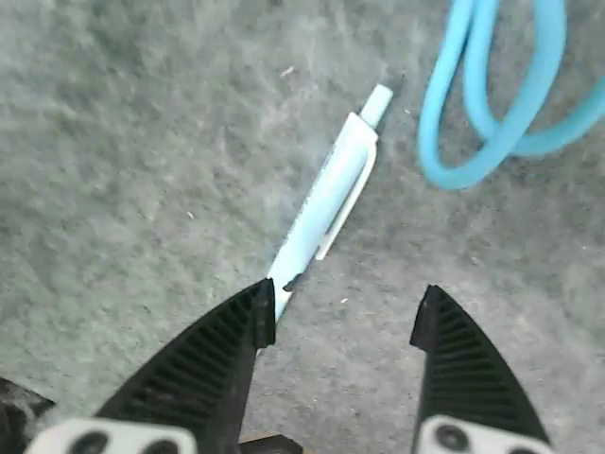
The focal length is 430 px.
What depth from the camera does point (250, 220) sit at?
147 millimetres

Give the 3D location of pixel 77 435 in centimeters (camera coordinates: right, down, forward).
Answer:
(-3.6, 3.5, 7.1)

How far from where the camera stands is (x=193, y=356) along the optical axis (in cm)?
9.8

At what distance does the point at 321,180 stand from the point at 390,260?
1.61 inches

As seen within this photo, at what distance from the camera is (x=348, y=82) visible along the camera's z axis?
126mm

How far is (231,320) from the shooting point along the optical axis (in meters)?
0.113

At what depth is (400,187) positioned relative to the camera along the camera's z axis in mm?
141

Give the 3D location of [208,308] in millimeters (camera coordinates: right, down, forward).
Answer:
(-34, 33, 165)

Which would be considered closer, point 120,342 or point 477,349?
point 477,349

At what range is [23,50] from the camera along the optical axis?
0.123 meters

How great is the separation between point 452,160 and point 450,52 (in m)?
0.033

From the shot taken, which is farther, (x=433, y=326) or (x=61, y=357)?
(x=61, y=357)

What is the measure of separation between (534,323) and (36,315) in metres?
0.193

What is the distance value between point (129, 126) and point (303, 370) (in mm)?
116

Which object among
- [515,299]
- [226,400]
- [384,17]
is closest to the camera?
[226,400]

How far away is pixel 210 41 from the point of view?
121 mm

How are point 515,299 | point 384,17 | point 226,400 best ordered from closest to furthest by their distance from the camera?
point 226,400 < point 384,17 < point 515,299

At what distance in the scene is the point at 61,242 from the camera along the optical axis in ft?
0.501

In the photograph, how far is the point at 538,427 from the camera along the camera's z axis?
78 mm

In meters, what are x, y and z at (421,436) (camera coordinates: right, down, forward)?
(0.021, 0.037, 0.074)

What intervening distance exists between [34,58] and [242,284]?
0.096 metres

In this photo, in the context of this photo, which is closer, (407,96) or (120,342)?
(407,96)

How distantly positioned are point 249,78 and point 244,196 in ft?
0.124
